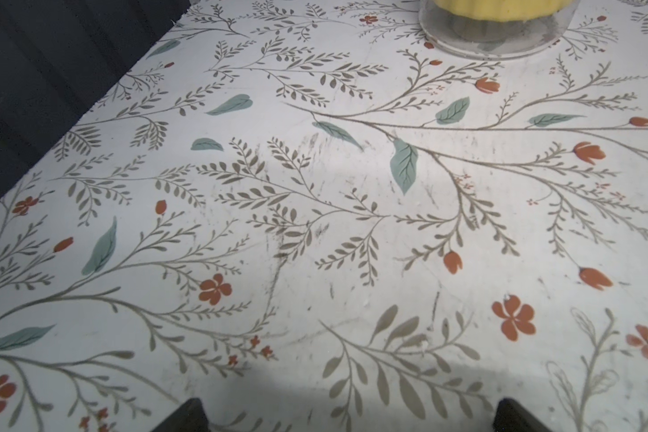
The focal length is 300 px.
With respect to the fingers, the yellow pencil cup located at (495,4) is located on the right.
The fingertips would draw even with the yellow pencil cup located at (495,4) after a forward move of 16.2 centimeters.
